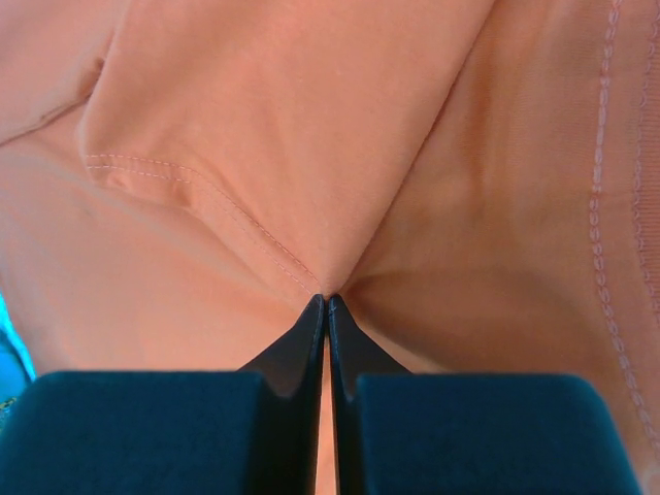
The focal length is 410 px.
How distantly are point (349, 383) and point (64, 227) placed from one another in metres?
0.317

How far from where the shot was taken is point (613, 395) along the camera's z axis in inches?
4.56

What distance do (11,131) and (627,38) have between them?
1.199 feet

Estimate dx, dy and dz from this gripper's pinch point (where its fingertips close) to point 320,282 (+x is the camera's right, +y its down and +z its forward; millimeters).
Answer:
(-3, -7, 12)

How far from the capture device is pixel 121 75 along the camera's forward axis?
170mm

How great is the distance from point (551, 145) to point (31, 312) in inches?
20.11

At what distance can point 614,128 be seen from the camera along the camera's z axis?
10.1 centimetres

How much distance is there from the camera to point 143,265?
0.840 ft

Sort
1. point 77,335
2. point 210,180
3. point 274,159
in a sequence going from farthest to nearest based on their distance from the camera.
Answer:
point 77,335, point 210,180, point 274,159

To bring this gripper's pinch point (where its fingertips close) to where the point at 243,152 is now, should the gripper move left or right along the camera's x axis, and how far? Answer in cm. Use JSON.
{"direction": "left", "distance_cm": 3.5}

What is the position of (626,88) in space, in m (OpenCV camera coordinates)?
(0.072, -0.040, 0.097)

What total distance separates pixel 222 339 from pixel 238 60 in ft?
0.478

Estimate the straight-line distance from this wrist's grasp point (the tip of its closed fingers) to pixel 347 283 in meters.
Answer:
0.013

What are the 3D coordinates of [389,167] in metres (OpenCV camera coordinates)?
(0.019, -0.028, 0.133)

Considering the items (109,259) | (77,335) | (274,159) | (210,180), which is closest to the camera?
(274,159)

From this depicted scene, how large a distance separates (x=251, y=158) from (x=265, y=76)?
0.033 m

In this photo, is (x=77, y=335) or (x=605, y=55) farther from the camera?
(x=77, y=335)

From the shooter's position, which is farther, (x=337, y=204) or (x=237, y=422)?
(x=337, y=204)

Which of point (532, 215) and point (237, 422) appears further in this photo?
point (532, 215)

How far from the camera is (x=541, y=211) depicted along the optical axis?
0.114 m

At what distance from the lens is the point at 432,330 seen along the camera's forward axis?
0.465 feet

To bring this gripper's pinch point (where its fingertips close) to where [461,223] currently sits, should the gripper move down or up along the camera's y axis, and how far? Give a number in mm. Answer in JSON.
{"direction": "up", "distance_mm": 28}

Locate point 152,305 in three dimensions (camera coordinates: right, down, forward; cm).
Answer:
(-11.8, 3.5, 26.6)

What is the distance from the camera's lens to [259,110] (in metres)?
0.158

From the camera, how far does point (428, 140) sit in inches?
5.03

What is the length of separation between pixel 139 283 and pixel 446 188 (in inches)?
8.52

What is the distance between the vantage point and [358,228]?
0.473 feet
